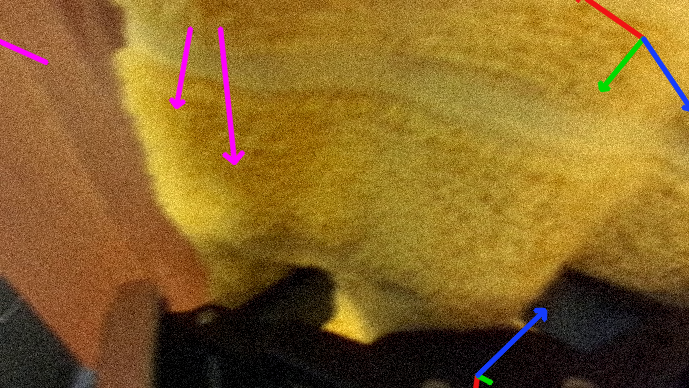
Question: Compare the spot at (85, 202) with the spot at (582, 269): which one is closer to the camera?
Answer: The spot at (582, 269)

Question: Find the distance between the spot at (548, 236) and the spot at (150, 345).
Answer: 3.7 inches

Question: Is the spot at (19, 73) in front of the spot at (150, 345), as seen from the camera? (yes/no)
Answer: No

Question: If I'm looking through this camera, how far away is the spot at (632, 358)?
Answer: 3.0 inches

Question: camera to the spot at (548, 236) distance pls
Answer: 3.7 inches

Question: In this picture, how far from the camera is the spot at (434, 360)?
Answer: 2.9 inches

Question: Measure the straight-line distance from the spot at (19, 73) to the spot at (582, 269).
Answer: 6.5 inches

